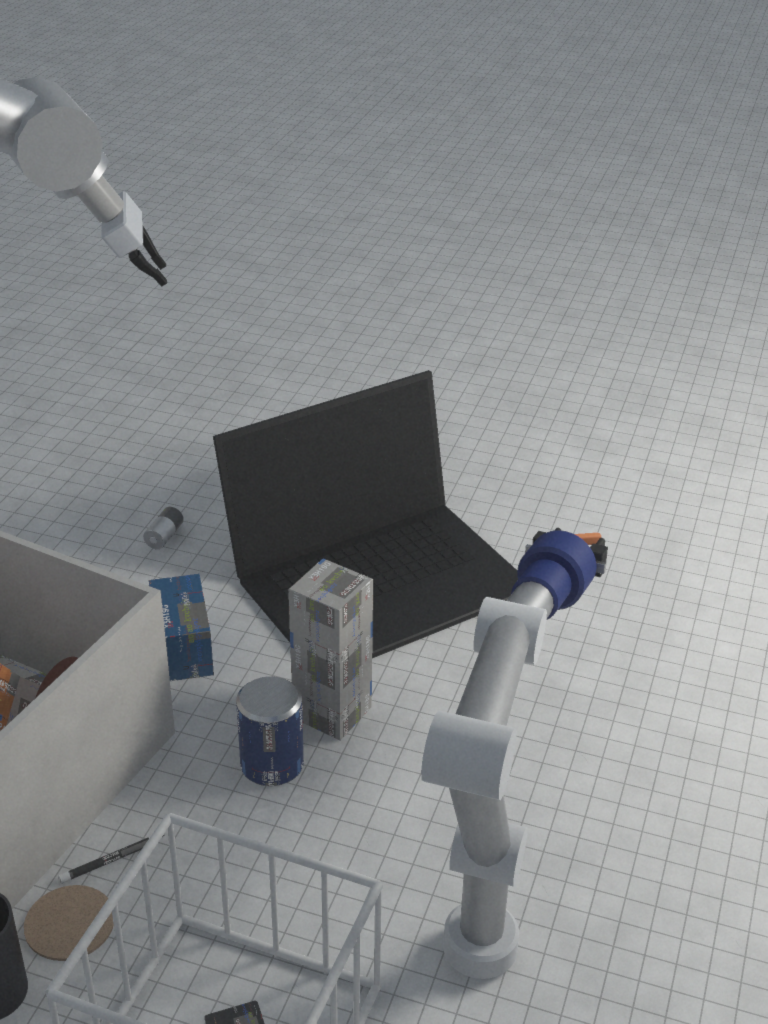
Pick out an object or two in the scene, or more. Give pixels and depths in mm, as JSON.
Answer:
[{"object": "box", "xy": [332, 646], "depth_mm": 1588}, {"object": "laptop", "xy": [357, 511], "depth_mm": 1968}]

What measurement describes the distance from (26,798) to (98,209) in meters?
0.755

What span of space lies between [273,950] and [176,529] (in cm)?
73.2

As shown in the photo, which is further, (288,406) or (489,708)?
(288,406)

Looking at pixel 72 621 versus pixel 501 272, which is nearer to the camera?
pixel 72 621

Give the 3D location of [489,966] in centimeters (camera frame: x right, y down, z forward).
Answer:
(10.5, 45.2, 138.8)

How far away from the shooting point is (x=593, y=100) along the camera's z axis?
347.4 cm

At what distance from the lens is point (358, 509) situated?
6.456ft

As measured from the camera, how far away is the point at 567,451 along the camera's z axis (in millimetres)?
2186

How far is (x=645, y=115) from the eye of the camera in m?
3.394

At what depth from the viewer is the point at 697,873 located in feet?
4.971

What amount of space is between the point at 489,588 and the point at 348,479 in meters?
0.249

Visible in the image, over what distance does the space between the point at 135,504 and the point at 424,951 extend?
87.8cm

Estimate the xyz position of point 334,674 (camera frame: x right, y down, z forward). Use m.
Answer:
(-0.057, 0.187, 1.612)

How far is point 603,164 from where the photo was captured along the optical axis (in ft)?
10.297

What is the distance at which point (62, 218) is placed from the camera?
2865 mm

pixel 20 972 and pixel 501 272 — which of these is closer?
pixel 20 972

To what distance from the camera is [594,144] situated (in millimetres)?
3236
